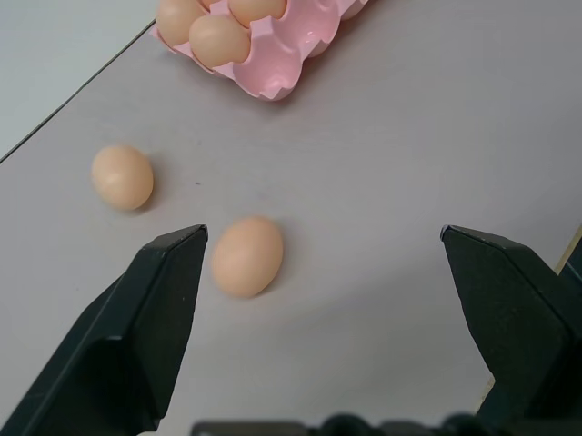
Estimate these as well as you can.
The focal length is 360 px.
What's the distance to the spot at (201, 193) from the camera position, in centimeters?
24.6
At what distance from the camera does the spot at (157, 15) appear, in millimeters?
267
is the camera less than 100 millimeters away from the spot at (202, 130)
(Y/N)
N
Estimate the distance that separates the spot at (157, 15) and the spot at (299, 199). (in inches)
7.1
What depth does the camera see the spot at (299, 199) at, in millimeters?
229
